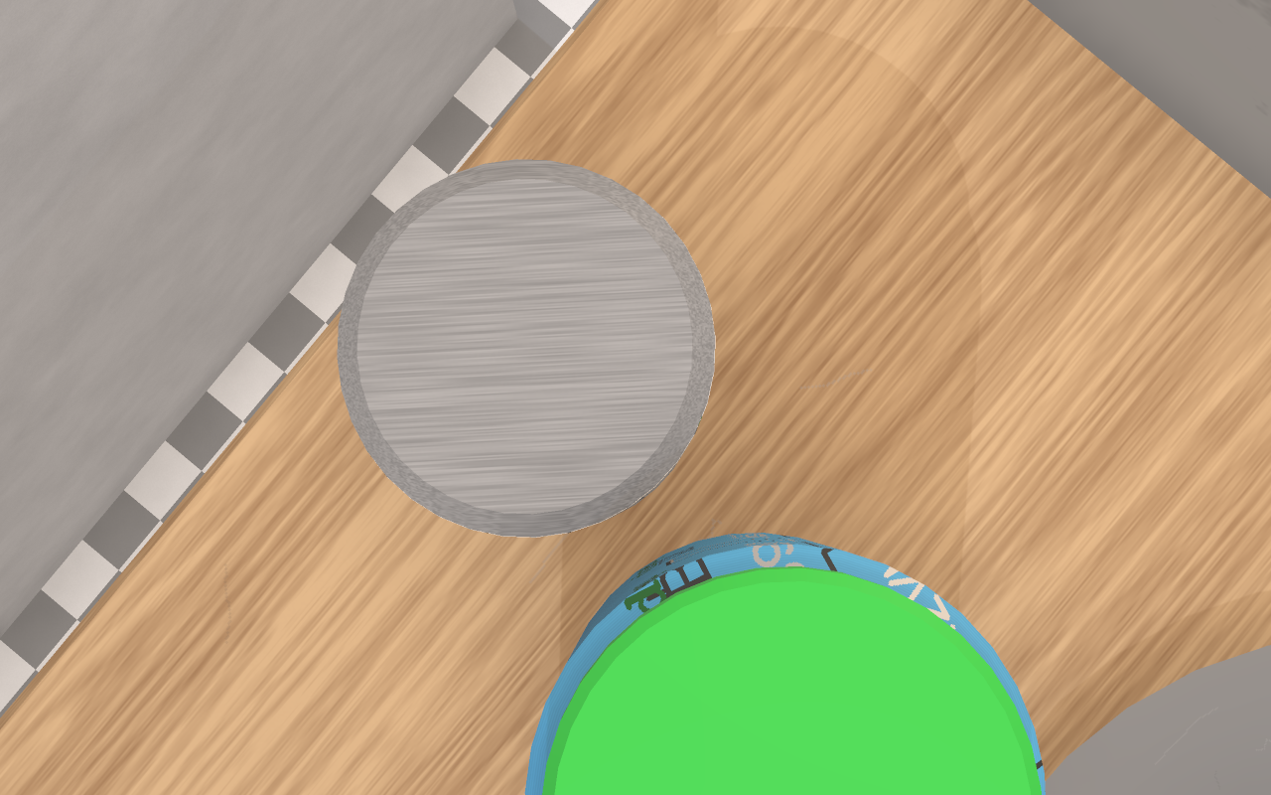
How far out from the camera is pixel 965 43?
1.745 ft

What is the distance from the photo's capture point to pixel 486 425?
40.7cm

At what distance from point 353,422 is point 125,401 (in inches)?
30.32

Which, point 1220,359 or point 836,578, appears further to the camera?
point 1220,359

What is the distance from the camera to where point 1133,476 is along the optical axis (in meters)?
0.528

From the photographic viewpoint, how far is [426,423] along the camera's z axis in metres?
0.407

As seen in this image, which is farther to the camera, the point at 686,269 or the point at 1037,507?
the point at 1037,507

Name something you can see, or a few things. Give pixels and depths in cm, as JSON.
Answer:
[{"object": "can", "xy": [526, 348], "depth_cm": 40.8}]

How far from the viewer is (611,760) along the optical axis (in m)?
0.375

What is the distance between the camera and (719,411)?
1.736 feet

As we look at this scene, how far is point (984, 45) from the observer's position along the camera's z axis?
532 mm

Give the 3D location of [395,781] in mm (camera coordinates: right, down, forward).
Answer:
(-53, 85, 526)

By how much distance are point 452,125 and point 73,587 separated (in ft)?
1.084

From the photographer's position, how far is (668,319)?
40.8 cm

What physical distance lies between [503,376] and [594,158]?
0.135 meters

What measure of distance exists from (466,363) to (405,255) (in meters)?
0.021

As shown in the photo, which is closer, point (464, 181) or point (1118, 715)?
point (464, 181)

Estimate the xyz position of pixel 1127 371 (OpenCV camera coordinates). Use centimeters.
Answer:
(11.0, -0.6, 52.9)
